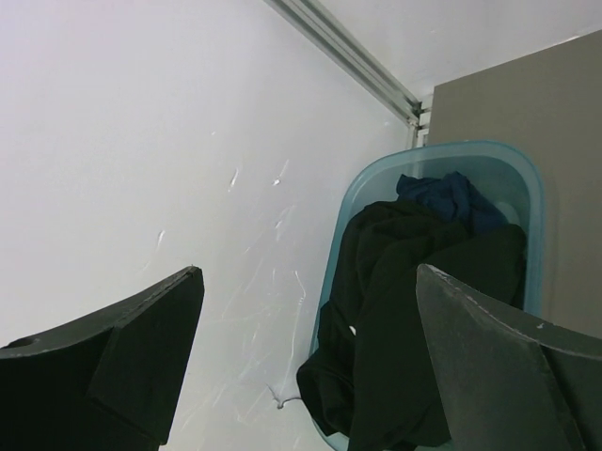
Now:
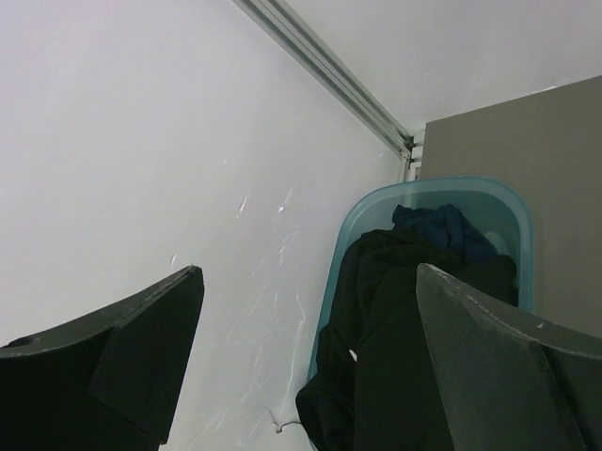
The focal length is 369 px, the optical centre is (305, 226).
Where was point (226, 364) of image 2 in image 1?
[222, 341]
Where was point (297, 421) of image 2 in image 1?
[298, 397]
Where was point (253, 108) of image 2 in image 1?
[243, 75]
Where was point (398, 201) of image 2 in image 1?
[402, 170]
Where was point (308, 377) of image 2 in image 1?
[310, 353]
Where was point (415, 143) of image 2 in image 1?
[423, 109]
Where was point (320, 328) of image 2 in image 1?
[321, 304]
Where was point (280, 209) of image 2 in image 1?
[276, 182]
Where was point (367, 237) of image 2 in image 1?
[369, 209]
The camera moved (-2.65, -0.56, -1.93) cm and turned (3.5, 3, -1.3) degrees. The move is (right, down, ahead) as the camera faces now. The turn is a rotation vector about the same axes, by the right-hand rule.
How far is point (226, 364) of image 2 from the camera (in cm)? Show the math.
Same point in image 1: (222, 341)
Lens distortion: small
Corrected for the turn = (222, 341) rotated by (-3.5, -3, 1.3) degrees = (196, 366)
Disparity in x = 196 - 226 = -30 px
Pixels from centre = 196 - 305 = -109 px
Depth = (focal length * move right - pixels from centre * move ahead) / disparity = (369 * (-2.65) - (-109) * (-1.93)) / (-30) = (-977.85 - 210.37) / (-30) = -1188.22 / (-30) = 39.6 cm
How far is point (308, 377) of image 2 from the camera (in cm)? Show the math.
Same point in image 1: (310, 353)
Lens distortion: small
Corrected for the turn = (310, 353) rotated by (-3.5, -3, 1.3) degrees = (287, 379)
Disparity in x = 287 - 308 = -21 px
Pixels from centre = 287 - 305 = -18 px
Depth = (focal length * move right - pixels from centre * move ahead) / disparity = (369 * (-2.65) - (-18) * (-1.93)) / (-21) = (-977.85 - 34.74) / (-21) = -1012.59 / (-21) = 48.2 cm
